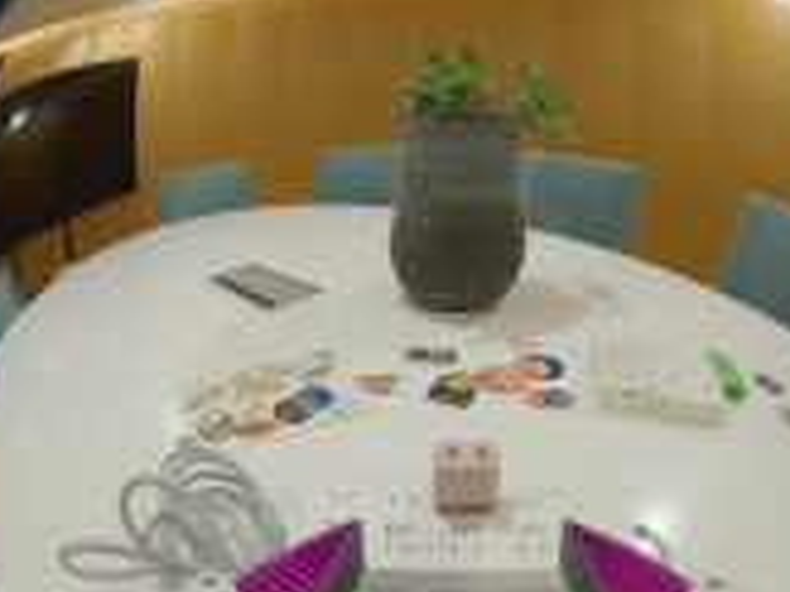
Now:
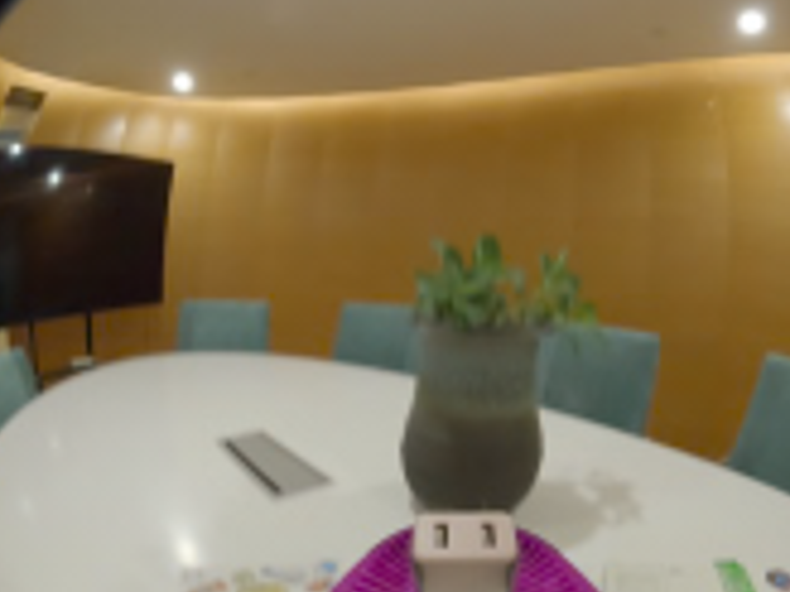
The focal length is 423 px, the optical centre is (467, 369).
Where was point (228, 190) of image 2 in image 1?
[195, 71]
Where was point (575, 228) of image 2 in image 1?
[555, 72]
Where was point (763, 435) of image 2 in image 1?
[745, 269]
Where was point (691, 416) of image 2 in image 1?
[674, 257]
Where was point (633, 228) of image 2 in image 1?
[614, 74]
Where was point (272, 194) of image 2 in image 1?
[240, 67]
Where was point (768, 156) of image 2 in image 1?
[754, 27]
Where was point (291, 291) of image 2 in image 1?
[265, 153]
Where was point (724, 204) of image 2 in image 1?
[709, 61]
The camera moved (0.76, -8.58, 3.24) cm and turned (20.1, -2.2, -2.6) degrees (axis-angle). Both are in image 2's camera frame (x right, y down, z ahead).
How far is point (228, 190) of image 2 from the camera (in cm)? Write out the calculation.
In image 1: (195, 71)
Lens distortion: too large to triangulate
Depth ~ 275.7 cm
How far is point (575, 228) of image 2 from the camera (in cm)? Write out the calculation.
In image 1: (555, 72)
Lens distortion: too large to triangulate
Depth ~ 259.1 cm
